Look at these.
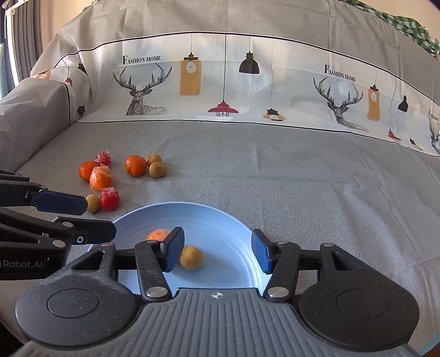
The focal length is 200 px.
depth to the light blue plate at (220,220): 24.1 cm.
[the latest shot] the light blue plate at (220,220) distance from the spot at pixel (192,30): 54.0 cm.
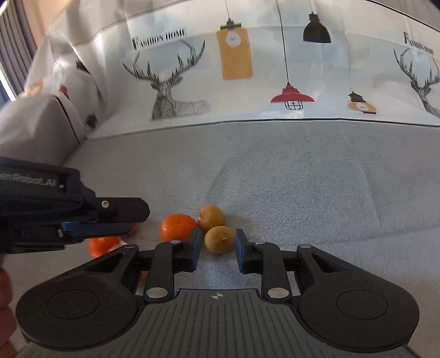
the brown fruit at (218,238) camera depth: 18.2 cm.
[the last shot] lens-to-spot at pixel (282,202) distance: 21.2 cm.
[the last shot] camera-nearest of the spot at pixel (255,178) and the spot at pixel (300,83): The spot at pixel (255,178).
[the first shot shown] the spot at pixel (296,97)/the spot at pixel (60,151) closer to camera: The spot at pixel (60,151).
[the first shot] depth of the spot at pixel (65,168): 33.5 cm.
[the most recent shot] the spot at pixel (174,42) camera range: 35.1 cm.
